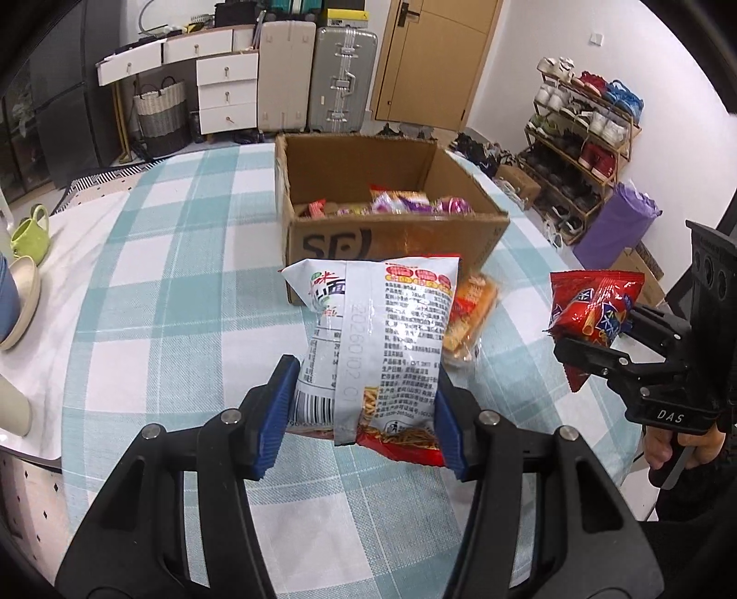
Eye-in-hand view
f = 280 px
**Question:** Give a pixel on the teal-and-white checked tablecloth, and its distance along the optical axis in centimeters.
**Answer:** (x=161, y=276), 30.4 centimeters

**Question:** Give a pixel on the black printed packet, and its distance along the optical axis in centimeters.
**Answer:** Can't see any black printed packet.

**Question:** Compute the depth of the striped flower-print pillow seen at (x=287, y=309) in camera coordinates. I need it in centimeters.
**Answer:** Not in frame.

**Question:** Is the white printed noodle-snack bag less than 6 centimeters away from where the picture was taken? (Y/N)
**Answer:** N.

